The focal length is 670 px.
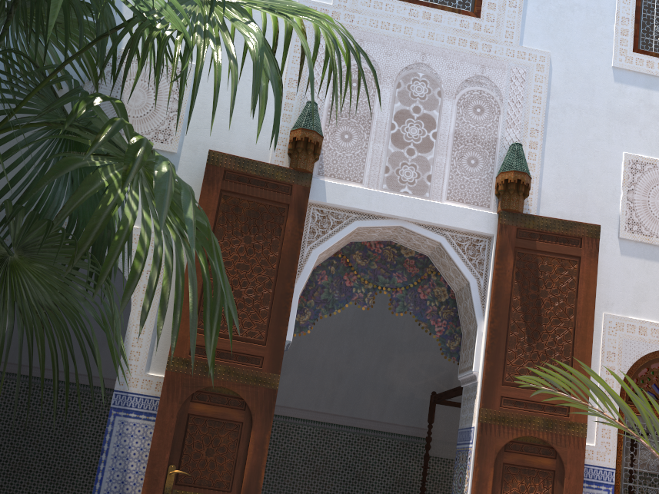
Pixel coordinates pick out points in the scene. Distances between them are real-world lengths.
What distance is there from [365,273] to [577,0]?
2.21m

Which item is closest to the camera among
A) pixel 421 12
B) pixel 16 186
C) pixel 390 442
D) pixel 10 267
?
pixel 10 267

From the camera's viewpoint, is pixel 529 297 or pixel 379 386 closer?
pixel 529 297

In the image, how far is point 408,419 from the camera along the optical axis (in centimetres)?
626

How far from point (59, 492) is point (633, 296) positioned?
4843mm

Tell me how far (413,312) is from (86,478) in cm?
356

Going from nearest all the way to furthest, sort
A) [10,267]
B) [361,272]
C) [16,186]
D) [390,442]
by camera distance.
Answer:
[10,267] → [16,186] → [361,272] → [390,442]

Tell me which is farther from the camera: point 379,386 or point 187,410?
point 379,386

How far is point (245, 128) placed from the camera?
3903mm

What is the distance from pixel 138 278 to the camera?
2.87 metres

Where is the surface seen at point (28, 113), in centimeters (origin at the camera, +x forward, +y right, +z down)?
(327, -142, -62)

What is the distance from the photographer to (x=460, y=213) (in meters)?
3.90

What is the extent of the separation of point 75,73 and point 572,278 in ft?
9.77

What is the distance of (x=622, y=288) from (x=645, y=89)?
1.30 metres

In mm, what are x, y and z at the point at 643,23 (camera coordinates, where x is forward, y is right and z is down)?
(6378, 2810, -1982)

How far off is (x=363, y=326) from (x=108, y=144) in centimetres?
426

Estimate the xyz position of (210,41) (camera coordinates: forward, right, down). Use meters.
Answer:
(2.38, -0.40, -0.68)

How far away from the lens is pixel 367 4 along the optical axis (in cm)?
425

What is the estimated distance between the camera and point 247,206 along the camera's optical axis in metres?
3.65

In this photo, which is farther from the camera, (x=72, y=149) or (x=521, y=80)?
(x=521, y=80)

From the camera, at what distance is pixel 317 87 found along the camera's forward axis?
4036 millimetres

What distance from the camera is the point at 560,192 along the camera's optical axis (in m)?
4.05

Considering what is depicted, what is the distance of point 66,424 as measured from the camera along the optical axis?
584cm
